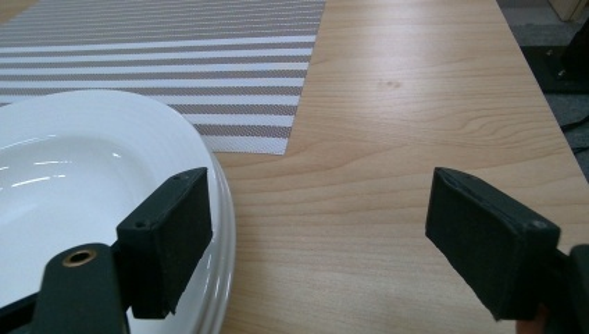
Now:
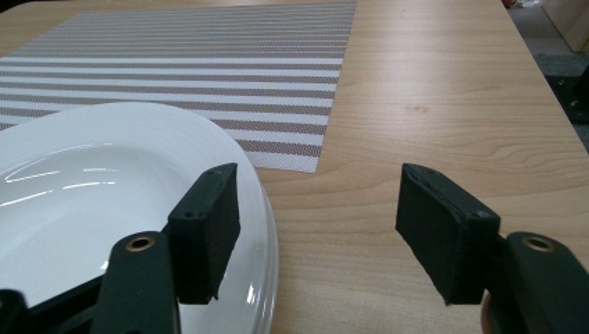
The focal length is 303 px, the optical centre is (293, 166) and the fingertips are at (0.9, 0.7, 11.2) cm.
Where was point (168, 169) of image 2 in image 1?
[126, 158]
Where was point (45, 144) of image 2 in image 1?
out of view
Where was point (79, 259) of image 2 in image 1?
[24, 261]
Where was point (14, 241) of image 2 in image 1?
out of view
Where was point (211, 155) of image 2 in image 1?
[170, 142]
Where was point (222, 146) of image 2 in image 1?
[182, 134]
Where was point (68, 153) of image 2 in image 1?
[18, 148]
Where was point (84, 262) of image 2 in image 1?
[29, 262]
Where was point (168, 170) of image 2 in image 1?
[126, 159]
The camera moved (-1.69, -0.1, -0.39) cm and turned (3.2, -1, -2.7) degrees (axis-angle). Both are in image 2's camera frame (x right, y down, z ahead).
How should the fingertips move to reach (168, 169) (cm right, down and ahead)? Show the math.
Same point in image 1: (126, 158)
Lens distortion: small
Without the rotation = (126, 158) rotated by (-3.2, 1, 2.7) degrees = (133, 167)
Shift in x = 133 - 168 = -35 px
Pixels from centre = 133 - 293 = -160 px
Depth = (focal length * move right - pixels from centre * move ahead) / shift = (303 * (-1.69) - (-160) * (-0.39)) / (-35) = (-512.07 - 62.4) / (-35) = -574.47 / (-35) = 16.4 cm
Right of the camera = (x - centre x) * depth / focal length = (168 - 293) * 16.4 / 303 = -6.8 cm
Down from the camera = (y - centre y) * depth / focal length = (169 - 166) * 16.4 / 303 = 0.2 cm
From the fingertips = (right, down, depth) - fingertips = (-6.8, 0.2, 16.4) - (0.9, 0.7, 11.2) = (-7.7, -0.5, 5.2) cm
Between the fingers? no
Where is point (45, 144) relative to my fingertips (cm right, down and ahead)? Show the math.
Same point in image 1: out of view, so can't triangulate
Depth by eye: about 17.5 cm
Right of the camera: about -14.5 cm
Down from the camera: about -1.3 cm
From the fingertips = (right, down, depth) - fingertips = (-14.5, -1.3, 17.5) - (0.9, 0.7, 11.2) = (-15.4, -2.0, 6.3) cm
Between the fingers? no
